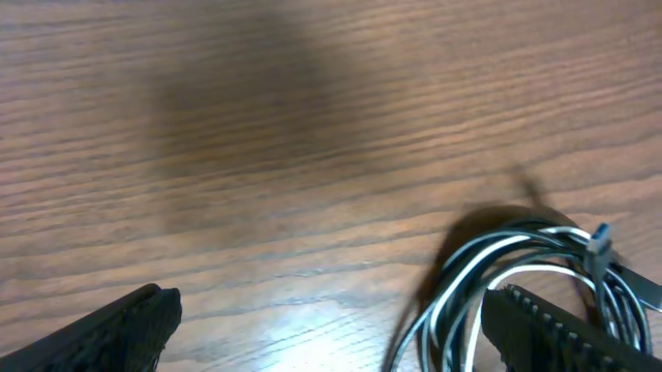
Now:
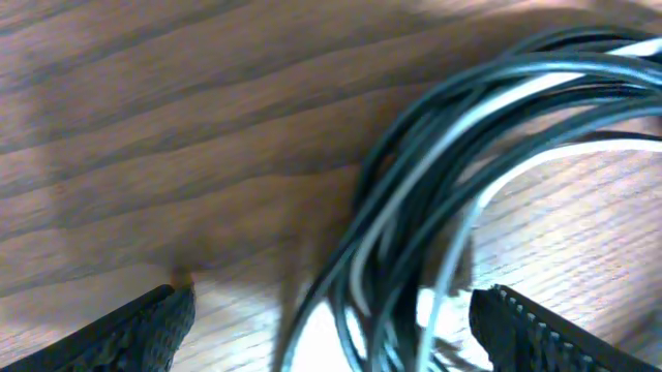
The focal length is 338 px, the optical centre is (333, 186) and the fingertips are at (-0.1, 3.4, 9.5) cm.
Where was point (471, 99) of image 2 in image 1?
[488, 242]
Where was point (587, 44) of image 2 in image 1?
[531, 225]
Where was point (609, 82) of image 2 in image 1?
[540, 241]
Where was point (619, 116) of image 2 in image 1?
[548, 254]
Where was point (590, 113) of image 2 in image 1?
[534, 252]
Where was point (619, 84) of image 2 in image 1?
[544, 243]
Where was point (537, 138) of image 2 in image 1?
[514, 261]
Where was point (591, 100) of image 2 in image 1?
[535, 247]
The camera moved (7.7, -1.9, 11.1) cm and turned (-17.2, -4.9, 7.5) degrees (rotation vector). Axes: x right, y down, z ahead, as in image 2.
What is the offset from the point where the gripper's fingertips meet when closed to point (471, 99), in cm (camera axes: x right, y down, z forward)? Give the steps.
Same point in image 1: (488, 242)
Lens distortion: small
With the camera's turn undone = (488, 242) rotated by (17.2, 4.9, -7.5) degrees = (525, 116)
Shift in x = 525 - 471 = 54 px
Pixels from centre = 525 - 333 = 192 px
Depth = (focal length * move right - pixels from centre * move ahead) / shift = (338 * 7.7 - 192 * 11.1) / 54 = (2602.6 - 2131.2) / 54 = 471.4 / 54 = 8.7 cm
Right of the camera = (x - centre x) * depth / focal length = (471 - 333) * 8.7 / 338 = 3.6 cm
Down from the camera = (y - centre y) * depth / focal length = (99 - 186) * 8.7 / 338 = -2.2 cm
From the fingertips = (right, down, depth) - fingertips = (3.6, -2.2, 8.7) - (-0.1, 3.4, 9.5) = (3.7, -5.6, -0.8) cm
Is that point where the fingertips would close? no
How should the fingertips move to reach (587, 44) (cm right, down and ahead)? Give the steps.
Same point in image 1: (531, 225)
Lens distortion: too large to triangulate
Estimated depth ~ 8.5 cm
Right of the camera = (x - centre x) * depth / focal length = (587 - 333) * 8.5 / 338 = 6.4 cm
Down from the camera = (y - centre y) * depth / focal length = (44 - 186) * 8.5 / 338 = -3.6 cm
From the fingertips = (right, down, depth) - fingertips = (6.4, -3.6, 8.5) - (-0.1, 3.4, 9.5) = (6.5, -7.0, -1.0) cm
Is that point where the fingertips would close? no
